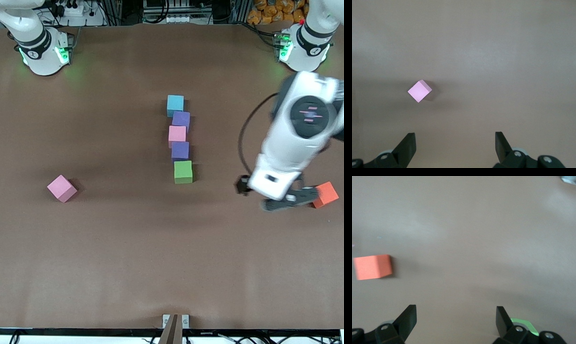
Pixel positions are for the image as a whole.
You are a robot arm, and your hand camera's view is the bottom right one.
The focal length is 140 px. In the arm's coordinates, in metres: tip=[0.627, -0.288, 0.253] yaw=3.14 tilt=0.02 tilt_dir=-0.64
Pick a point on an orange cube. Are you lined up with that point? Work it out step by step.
Orange cube: pixel (373, 267)
Going straight down, the gripper lands at: (463, 275)
Offset right in the picture ≈ -0.238 m
Offset up in the picture ≈ 0.037 m
Picture right, in the arm's axes = (cos(yaw), sin(yaw)) = (cos(3.14), sin(3.14)) = (-1.000, 0.002)
Picture up, in the arm's axes = (-sin(yaw), cos(yaw)) = (-0.002, -1.000)
Move = offset right × picture right + offset up × picture up = -0.238 × (-1.000, 0.002) + 0.037 × (-0.002, -1.000) = (0.238, -0.037) m
New position = tip + move = (0.627, -0.288) + (0.238, -0.037) = (0.865, -0.325) m
Distance to move = √(0.238² + (-0.037)²) = 0.241 m
Lined up (within 0.02 m)? 0.241 ≥ 0.02, so no
